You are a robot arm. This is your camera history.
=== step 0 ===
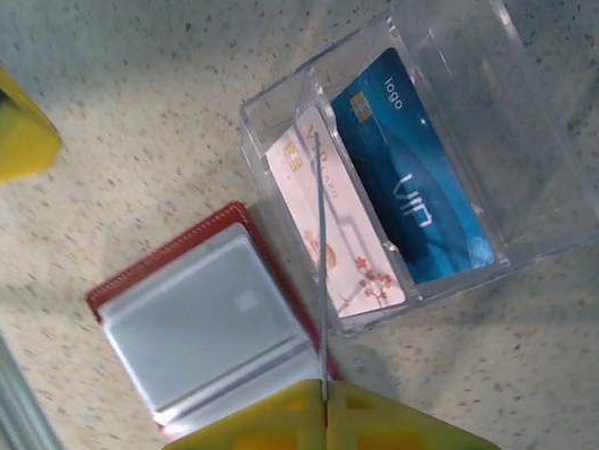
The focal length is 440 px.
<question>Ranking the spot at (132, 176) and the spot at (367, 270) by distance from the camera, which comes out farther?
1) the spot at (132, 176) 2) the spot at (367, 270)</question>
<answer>1)</answer>
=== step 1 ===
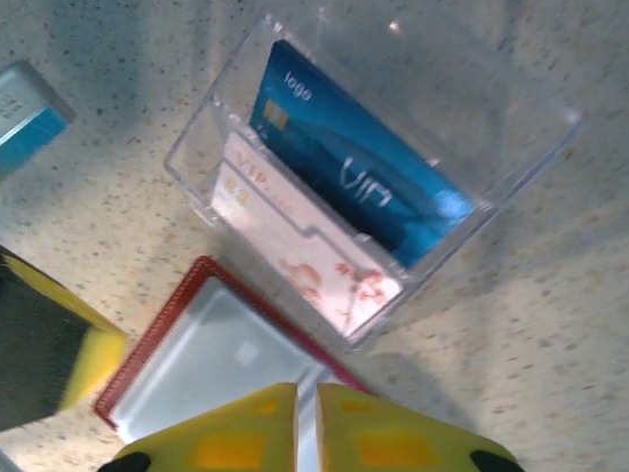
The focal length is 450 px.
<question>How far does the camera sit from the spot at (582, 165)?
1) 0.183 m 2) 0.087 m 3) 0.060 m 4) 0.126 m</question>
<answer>1)</answer>
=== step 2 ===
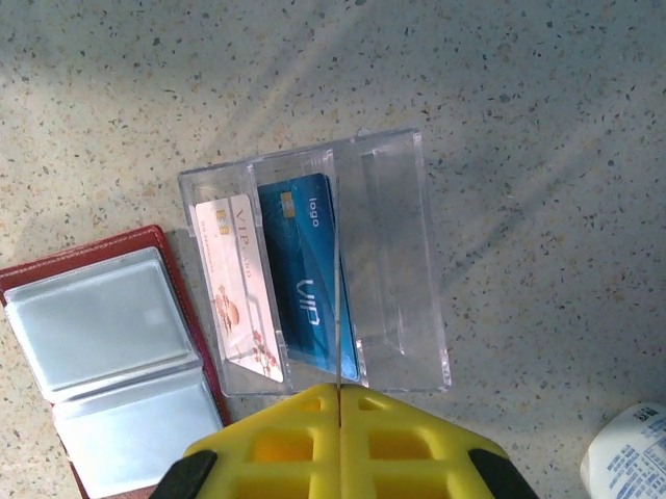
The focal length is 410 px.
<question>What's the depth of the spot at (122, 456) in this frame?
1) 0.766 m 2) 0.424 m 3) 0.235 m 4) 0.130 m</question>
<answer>3)</answer>
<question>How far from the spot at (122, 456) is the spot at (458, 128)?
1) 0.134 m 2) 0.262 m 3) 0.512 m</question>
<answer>2)</answer>
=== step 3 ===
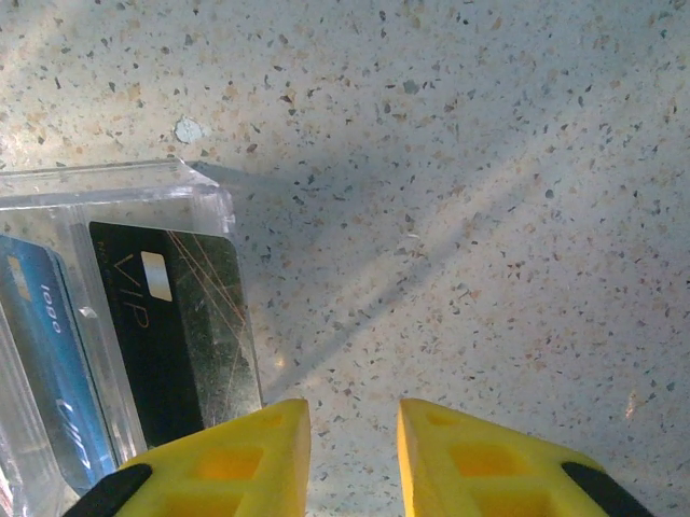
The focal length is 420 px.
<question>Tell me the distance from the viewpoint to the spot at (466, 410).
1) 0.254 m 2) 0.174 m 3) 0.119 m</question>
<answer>2)</answer>
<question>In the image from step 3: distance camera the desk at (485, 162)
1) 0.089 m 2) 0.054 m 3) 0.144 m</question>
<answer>3)</answer>
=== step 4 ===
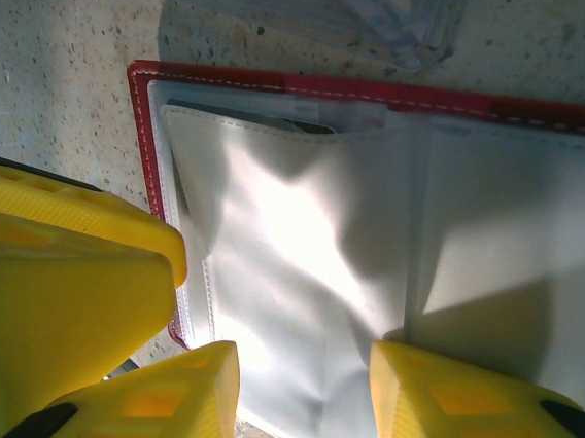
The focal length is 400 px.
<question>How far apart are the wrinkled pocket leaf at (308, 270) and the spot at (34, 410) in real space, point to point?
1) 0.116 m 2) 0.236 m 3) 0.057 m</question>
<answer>3)</answer>
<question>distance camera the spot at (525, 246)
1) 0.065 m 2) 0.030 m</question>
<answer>1)</answer>
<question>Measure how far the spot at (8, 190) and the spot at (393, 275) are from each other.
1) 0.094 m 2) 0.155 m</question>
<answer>1)</answer>
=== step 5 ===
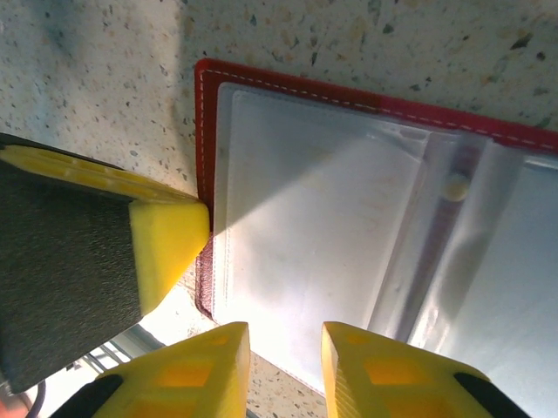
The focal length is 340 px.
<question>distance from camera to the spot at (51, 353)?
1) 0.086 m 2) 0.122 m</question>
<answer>1)</answer>
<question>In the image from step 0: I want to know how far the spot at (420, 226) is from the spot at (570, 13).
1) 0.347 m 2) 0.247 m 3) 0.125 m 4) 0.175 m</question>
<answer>3)</answer>
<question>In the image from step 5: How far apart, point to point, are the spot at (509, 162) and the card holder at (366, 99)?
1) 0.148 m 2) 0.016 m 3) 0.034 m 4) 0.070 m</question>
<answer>3)</answer>
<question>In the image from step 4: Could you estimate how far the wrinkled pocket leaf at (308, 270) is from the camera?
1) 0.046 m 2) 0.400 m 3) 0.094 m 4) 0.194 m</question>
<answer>3)</answer>
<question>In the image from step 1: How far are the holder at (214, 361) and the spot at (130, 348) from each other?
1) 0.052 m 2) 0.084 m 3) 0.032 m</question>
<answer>1)</answer>
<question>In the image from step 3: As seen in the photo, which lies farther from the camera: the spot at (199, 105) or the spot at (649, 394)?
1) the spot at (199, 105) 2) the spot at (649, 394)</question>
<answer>2)</answer>
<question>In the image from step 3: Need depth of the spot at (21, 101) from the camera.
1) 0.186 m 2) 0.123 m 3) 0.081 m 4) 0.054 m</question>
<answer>2)</answer>
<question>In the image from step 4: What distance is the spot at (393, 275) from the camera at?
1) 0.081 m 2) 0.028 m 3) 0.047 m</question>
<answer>1)</answer>
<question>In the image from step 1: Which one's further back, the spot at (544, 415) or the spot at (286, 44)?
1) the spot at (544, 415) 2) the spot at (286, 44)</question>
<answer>1)</answer>
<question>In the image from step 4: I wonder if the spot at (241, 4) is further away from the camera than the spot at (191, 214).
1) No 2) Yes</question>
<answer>1)</answer>
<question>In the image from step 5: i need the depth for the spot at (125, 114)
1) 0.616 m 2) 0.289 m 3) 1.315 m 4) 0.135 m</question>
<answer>4)</answer>
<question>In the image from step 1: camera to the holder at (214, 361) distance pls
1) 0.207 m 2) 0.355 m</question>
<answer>1)</answer>
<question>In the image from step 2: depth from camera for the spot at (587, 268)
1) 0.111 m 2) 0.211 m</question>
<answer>2)</answer>
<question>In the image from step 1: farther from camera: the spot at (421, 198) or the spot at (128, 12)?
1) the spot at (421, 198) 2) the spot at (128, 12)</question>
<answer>2)</answer>
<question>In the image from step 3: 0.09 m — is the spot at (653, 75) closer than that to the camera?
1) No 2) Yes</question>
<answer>1)</answer>
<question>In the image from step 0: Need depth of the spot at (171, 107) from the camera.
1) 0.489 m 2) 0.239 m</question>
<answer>2)</answer>
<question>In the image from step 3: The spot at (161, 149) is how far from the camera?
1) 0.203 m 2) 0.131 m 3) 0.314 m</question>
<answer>2)</answer>
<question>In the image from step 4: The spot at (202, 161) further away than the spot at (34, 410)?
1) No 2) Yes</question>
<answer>2)</answer>
